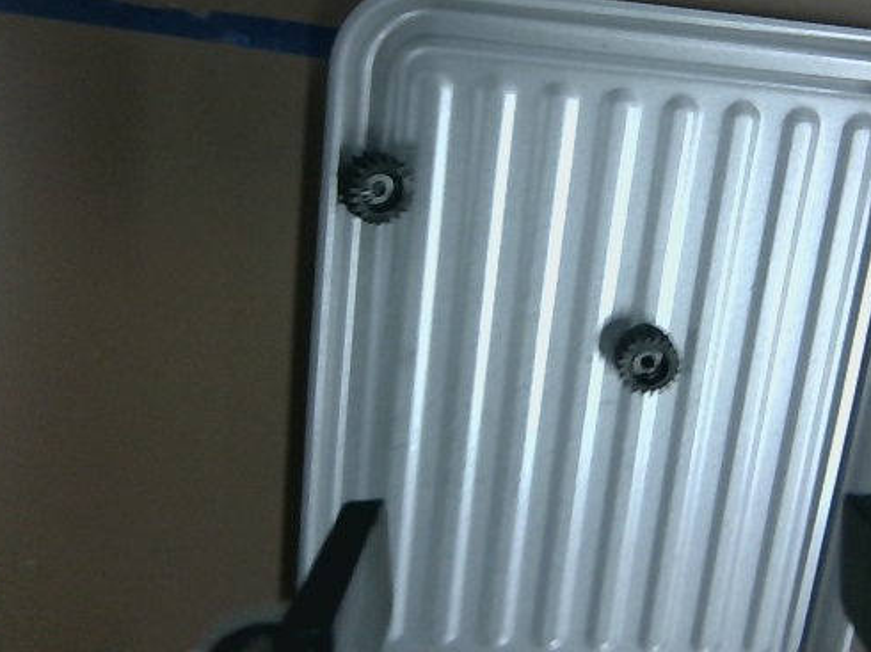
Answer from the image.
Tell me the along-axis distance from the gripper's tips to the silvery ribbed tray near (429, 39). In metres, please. Around 0.109 m forward.
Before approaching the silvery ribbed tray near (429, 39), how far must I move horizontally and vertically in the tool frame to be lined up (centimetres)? Move 5.0 cm to the left and 10.4 cm up.
